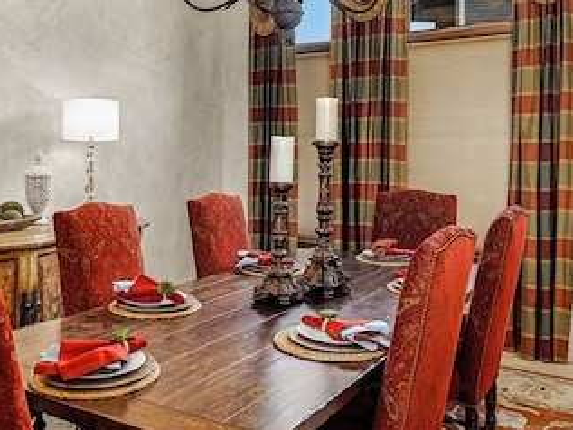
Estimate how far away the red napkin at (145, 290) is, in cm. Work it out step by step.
Opposite edges: (115, 295), (185, 296)
Physical size ~ 23.4 cm
Size in pixels = sqrt((185 - 115)**2 + (296 - 295)**2) = 70 px
Focal length ~ 620 px
Depth = focal length * physical size / size in pixels = 620 * 23.4 / 70 = 207.3 cm
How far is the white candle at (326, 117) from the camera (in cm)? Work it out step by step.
Opposite edges: (326, 96), (326, 143)
Physical size ~ 15.8 cm
Size in pixels = 143 - 96 = 47 px
Depth = focal length * physical size / size in pixels = 620 * 15.8 / 47 = 208.4 cm
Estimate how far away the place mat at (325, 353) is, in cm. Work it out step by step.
Opposite edges: (274, 334), (373, 360)
Physical size ~ 26.4 cm
Size in pixels = sqrt((373 - 274)**2 + (360 - 334)**2) = 102 px
Depth = focal length * physical size / size in pixels = 620 * 26.4 / 102 = 160.5 cm
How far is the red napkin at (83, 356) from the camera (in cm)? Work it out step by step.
Opposite edges: (40, 357), (141, 351)
Physical size ~ 23.2 cm
Size in pixels = sqrt((141 - 40)**2 + (357 - 351)**2) = 101 px
Depth = focal length * physical size / size in pixels = 620 * 23.2 / 101 = 142.4 cm
